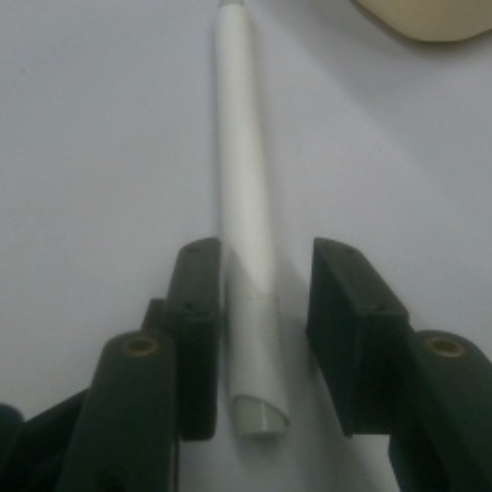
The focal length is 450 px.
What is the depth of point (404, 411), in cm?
6.6
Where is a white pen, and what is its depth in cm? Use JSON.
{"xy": [253, 345], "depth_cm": 8.4}
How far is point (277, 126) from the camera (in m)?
0.14
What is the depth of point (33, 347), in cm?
10.7
